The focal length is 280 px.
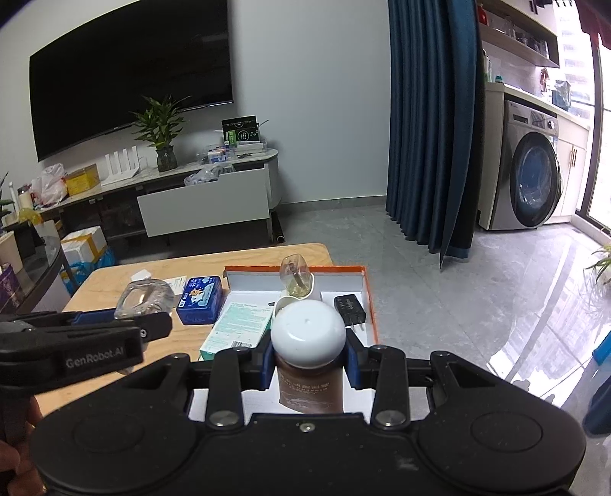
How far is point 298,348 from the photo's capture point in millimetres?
102

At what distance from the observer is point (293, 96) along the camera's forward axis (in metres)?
1.392

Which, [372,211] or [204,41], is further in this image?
[372,211]

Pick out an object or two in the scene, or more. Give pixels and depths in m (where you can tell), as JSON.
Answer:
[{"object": "white round cap", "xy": [308, 334], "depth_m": 0.103}, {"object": "black charger", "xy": [349, 309], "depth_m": 0.394}, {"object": "clear bulb", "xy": [296, 282]}, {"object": "teal box", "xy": [239, 328], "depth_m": 0.356}]

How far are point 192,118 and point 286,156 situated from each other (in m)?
0.608

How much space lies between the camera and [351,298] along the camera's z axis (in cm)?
41.7

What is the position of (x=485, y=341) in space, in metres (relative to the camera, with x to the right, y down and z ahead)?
(0.621, 0.256, 0.828)

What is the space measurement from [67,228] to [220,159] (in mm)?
991

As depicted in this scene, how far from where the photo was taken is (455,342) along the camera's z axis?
839 millimetres

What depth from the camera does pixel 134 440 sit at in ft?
0.138

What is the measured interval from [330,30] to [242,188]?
1076mm

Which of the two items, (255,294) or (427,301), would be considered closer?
(255,294)

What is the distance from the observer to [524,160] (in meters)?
1.111

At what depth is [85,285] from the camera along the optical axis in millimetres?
521

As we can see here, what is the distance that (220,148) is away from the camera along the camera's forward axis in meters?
1.357

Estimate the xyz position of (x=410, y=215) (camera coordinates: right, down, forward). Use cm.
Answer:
(52.5, -26.5, 137.0)

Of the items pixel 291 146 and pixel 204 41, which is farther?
pixel 291 146

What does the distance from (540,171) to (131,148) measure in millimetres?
2334
